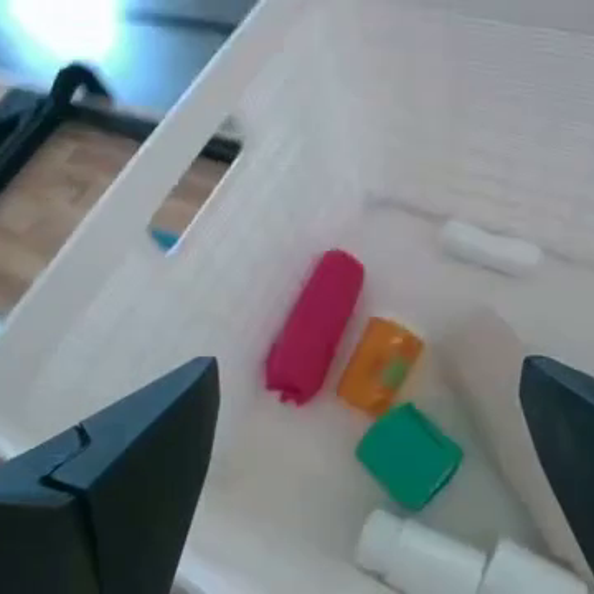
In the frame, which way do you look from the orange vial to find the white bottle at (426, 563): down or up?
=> down
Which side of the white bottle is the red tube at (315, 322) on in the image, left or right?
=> left
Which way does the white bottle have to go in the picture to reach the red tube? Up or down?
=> up
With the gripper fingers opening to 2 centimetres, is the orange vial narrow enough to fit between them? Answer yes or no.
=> no
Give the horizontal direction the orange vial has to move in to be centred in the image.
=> left
